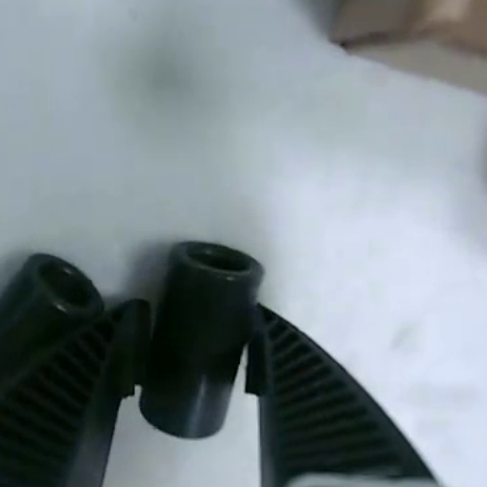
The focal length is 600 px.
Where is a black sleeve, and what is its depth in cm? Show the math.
Position in the image: (205, 285)
Edges: (184, 437), (221, 245)
Span in pixels = √((221 − 184)² + (437 − 245)²) = 196 px
Physical span ≈ 3.7 cm
Depth = focal length × physical span / span in pixels = 600 × 3.7 / 196 = 11.3 cm
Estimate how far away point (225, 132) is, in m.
0.107
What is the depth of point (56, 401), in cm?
9.9
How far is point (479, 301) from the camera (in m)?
0.113
